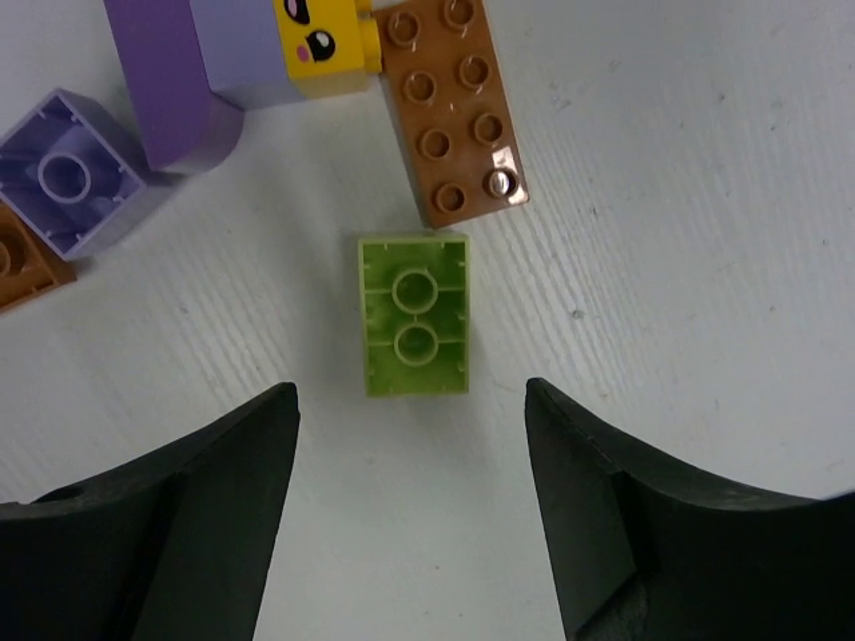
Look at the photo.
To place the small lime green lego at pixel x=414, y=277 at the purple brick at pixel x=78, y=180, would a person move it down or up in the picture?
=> Up
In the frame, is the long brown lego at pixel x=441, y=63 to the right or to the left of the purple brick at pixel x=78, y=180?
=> Right
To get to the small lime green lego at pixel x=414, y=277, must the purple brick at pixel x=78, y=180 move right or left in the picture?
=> Right
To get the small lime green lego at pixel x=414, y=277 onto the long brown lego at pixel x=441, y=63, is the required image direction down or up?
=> Up
